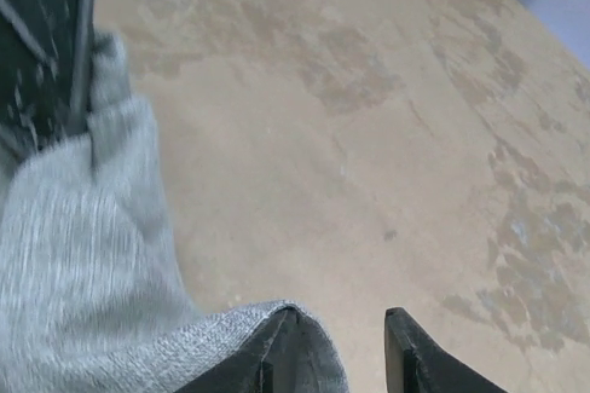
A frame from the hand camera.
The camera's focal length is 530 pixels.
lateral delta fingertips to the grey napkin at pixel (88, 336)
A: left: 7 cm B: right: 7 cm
A: left: 7 cm
